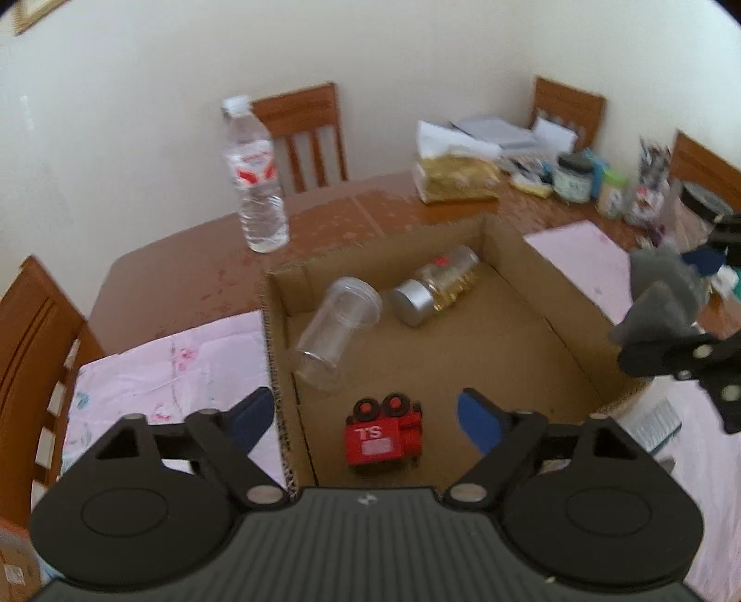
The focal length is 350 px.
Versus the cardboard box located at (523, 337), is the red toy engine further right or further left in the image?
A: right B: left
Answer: B
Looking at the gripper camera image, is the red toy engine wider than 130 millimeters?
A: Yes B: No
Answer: B
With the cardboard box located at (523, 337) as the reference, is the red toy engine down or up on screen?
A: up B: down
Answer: B
